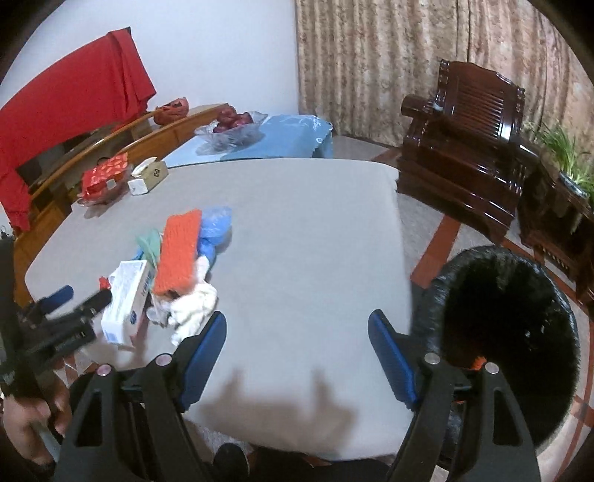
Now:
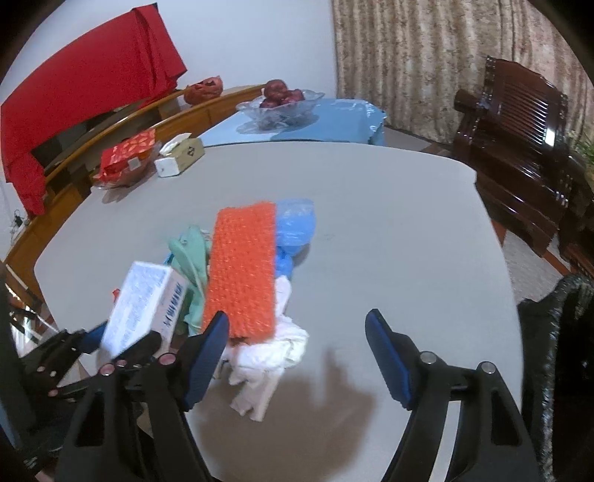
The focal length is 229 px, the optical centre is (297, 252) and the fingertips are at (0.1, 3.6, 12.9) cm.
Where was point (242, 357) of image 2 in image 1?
[175, 305]
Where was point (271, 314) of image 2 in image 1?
[191, 277]
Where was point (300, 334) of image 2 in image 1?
[210, 289]
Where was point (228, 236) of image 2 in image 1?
[171, 233]
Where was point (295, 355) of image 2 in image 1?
[208, 304]
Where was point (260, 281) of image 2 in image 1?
[186, 259]
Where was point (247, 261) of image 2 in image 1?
[180, 248]
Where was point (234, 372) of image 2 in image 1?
[171, 316]
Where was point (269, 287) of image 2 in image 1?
[191, 262]
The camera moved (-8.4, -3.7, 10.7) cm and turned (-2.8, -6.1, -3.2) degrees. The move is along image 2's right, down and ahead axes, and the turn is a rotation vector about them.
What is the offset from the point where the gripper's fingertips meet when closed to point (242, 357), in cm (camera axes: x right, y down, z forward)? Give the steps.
Same point in image 1: (175, 305)
Lens distortion: significant, but it mostly cancels in the depth
Corrected for the turn = (175, 305) rotated by (2.8, 6.1, 3.2) degrees = (203, 285)
Parallax in y = 285 - 357 = -72 px
Pixels from centre = 285 - 252 = 33 px
Depth = (focal length × move down - pixels from centre × move ahead) / parallax = (229 × (-3.7) - 33 × 10.7) / (-72) = (-847.3 - 353.1) / (-72) = -1200.4 / (-72) = 16.7 cm
Right of the camera ≈ -4.4 cm
Down from the camera ≈ 8.5 cm
Offset = (right, down, depth) - fingertips = (-4.4, 8.5, 16.7) - (0.1, 3.6, 12.9) = (-4.5, 4.9, 3.8) cm
Would the fingertips close on that exact spot? no
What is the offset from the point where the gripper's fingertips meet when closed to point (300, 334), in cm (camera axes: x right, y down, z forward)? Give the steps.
Same point in image 1: (210, 289)
Lens distortion: too large to triangulate
Estimated depth ≈ 17.5 cm
Right of the camera ≈ 0.2 cm
Down from the camera ≈ 6.6 cm
Offset = (right, down, depth) - fingertips = (0.2, 6.6, 17.5) - (0.1, 3.6, 12.9) = (0.1, 3.0, 4.6) cm
Would the fingertips close on that exact spot? no
